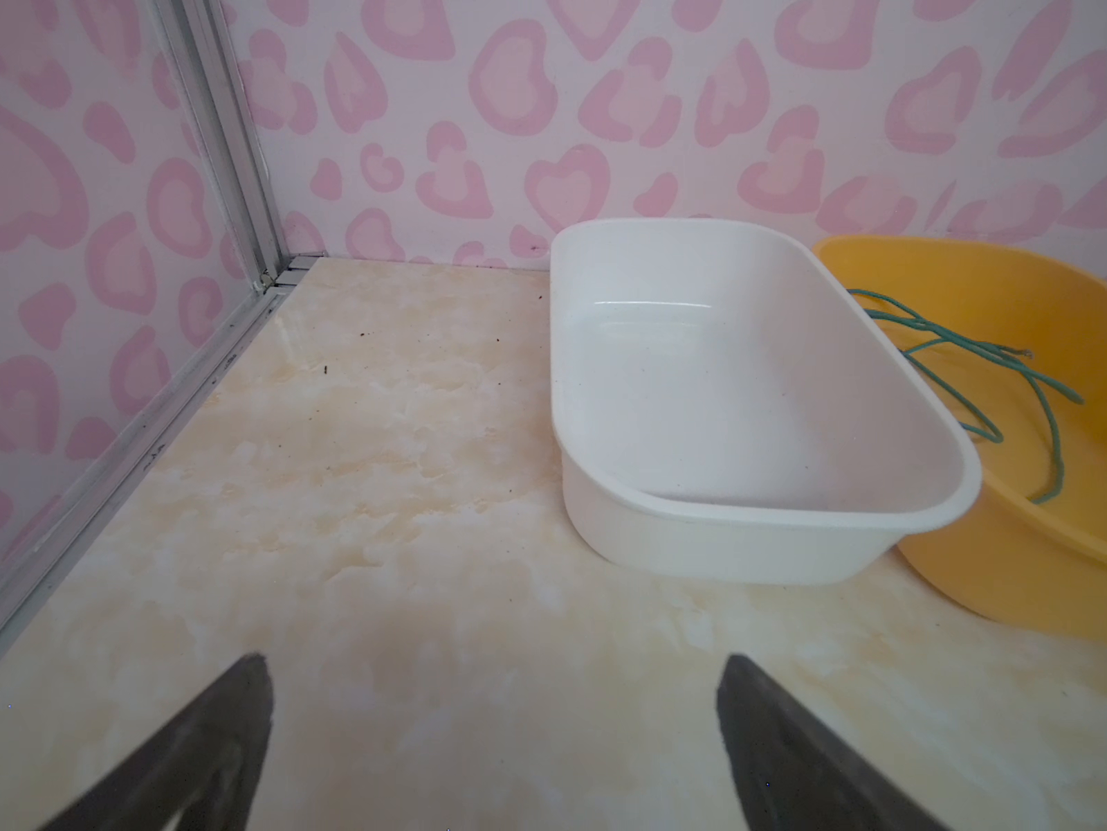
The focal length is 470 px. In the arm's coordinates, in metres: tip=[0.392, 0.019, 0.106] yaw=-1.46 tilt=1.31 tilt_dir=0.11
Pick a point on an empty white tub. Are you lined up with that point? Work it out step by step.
Empty white tub: at (742, 546)
Going straight down, the gripper lands at: (481, 805)
Gap right in the picture ≈ 0.100 m
Gap up in the picture ≈ 0.064 m
Picture right, in the arm's axes = (cos(yaw), sin(yaw)) = (cos(-1.46), sin(-1.46)) = (0.111, -0.994)
Picture up, in the arm's axes = (-sin(yaw), cos(yaw)) = (0.994, 0.111)
Move = gap right * picture right + gap up * picture up = 0.100 * (0.111, -0.994) + 0.064 * (0.994, 0.111) = (0.075, -0.092) m
Goal = tip + move = (0.392, 0.019) + (0.075, -0.092) = (0.467, -0.073) m
Distance to move = sqrt(0.075^2 + (-0.092)^2) = 0.119 m
Lined up (within 0.02 m)? 0.119 >= 0.02, so no
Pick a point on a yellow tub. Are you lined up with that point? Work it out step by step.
Yellow tub: at (1029, 575)
Going straight down, the gripper lands at: (481, 805)
Gap right in the picture ≈ 0.206 m
Gap up in the picture ≈ 0.055 m
Picture right, in the arm's axes = (cos(yaw), sin(yaw)) = (cos(-1.46), sin(-1.46)) = (0.111, -0.994)
Picture up, in the arm's axes = (-sin(yaw), cos(yaw)) = (0.994, 0.111)
Move = gap right * picture right + gap up * picture up = 0.206 * (0.111, -0.994) + 0.055 * (0.994, 0.111) = (0.078, -0.199) m
Goal = tip + move = (0.392, 0.019) + (0.078, -0.199) = (0.470, -0.180) m
Distance to move = sqrt(0.078^2 + (-0.199)^2) = 0.214 m
Lined up (within 0.02 m)? 0.214 >= 0.02, so no
